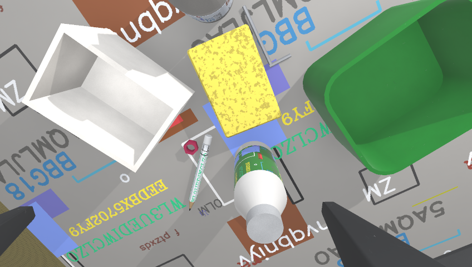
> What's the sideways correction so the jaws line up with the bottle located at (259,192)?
Right by 4.2 centimetres.
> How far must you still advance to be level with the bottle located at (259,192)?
About 12.0 centimetres.
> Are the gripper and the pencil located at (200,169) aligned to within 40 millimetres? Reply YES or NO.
NO.
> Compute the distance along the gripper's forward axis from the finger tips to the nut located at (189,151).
About 22.4 centimetres.
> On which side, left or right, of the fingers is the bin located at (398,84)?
Right.
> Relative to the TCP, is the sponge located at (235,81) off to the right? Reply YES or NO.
YES.
